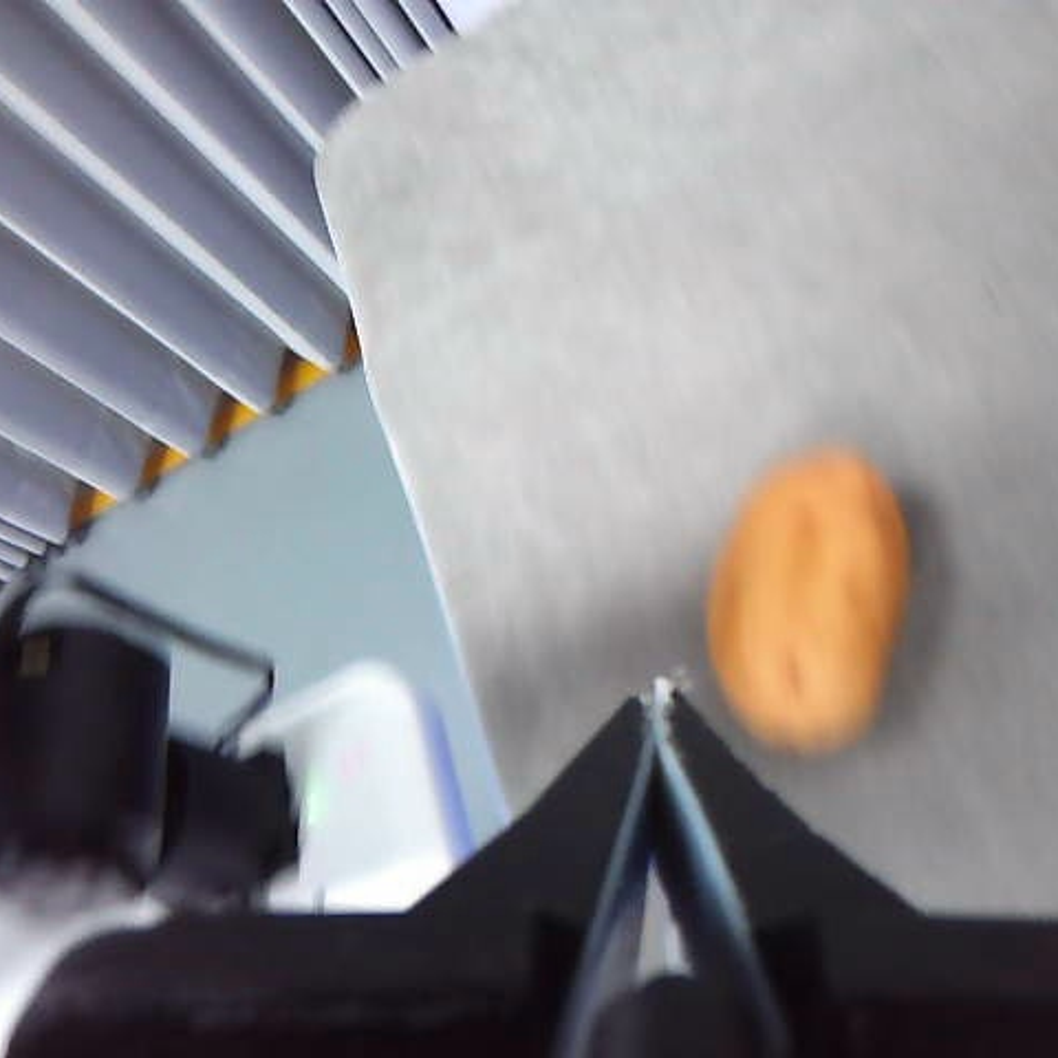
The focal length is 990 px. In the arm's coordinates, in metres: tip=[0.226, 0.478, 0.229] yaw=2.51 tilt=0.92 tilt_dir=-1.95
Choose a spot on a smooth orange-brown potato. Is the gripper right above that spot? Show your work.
Smooth orange-brown potato: at (812, 598)
Spot straight below the gripper: (872, 924)
Gap right in the image: about -0.002 m
Gap up in the image: about 0.085 m
Image right, in the arm's axes = (cos(yaw), sin(yaw)) = (cos(2.51), sin(2.51)) = (-0.807, 0.590)
Image up, in the arm's axes = (-sin(yaw), cos(yaw)) = (-0.590, -0.807)
Move = gap right * image right + gap up * image up = -0.002 * (-0.807, 0.590) + 0.085 * (-0.590, -0.807) = (-0.049, -0.070) m
New position = tip + move = (0.226, 0.478) + (-0.049, -0.070) = (0.177, 0.408) m
Length of the move = sqrt((-0.049)^2 + (-0.070)^2) = 0.085 m
Lined up (within 0.02 m)? 0.085 >= 0.02, so no
